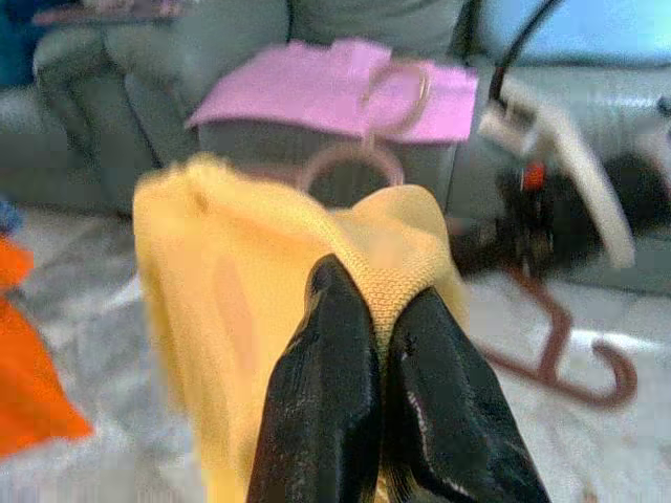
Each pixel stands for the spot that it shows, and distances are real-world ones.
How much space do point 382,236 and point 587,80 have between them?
1.03m

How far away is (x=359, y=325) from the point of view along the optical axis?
66 mm

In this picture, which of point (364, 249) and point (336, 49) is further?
point (336, 49)

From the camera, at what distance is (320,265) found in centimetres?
8.3

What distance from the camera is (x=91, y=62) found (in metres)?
0.98

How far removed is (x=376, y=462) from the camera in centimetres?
6.1

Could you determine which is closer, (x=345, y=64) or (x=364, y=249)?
(x=364, y=249)

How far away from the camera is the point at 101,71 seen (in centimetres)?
99.4

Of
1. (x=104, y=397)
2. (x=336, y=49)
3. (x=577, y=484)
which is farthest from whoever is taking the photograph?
(x=336, y=49)

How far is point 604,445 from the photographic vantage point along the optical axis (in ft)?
2.62

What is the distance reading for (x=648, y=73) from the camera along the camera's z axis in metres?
0.90

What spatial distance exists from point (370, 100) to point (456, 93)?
18.1 cm

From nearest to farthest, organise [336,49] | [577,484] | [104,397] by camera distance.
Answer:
[577,484] < [104,397] < [336,49]

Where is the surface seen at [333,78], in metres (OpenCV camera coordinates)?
(-0.008, -0.394, 0.955)

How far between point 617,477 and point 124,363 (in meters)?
1.03

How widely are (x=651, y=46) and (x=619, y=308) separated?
1.937ft

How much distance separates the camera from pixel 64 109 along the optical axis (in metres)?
1.06

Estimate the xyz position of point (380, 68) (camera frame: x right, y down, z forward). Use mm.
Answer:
(100, -430, 989)

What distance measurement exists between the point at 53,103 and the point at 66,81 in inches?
2.99

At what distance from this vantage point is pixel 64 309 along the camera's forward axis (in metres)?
1.09

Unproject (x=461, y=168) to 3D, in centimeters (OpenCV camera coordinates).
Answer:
(24.9, -16.6, 84.1)

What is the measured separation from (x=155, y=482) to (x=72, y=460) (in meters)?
0.18

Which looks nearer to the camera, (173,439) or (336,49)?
(173,439)
